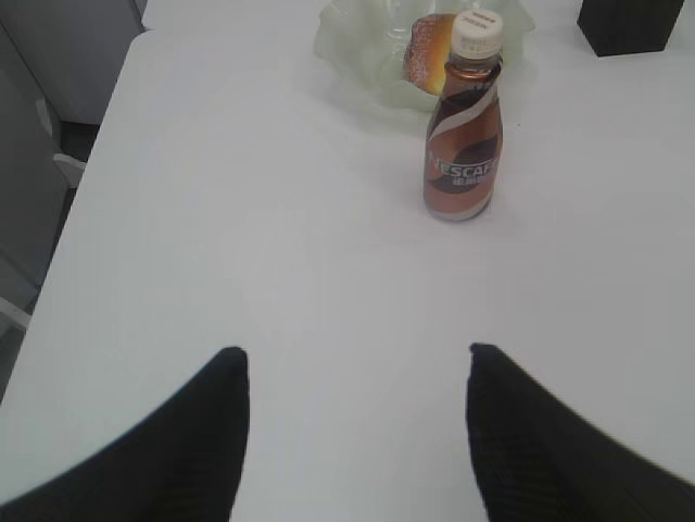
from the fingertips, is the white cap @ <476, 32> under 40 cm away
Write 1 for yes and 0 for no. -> 1
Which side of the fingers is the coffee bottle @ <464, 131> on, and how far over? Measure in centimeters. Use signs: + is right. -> 7.7
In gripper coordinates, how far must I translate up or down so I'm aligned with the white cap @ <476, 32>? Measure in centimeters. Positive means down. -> -7.5
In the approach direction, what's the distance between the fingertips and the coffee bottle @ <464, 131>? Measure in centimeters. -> 28.0
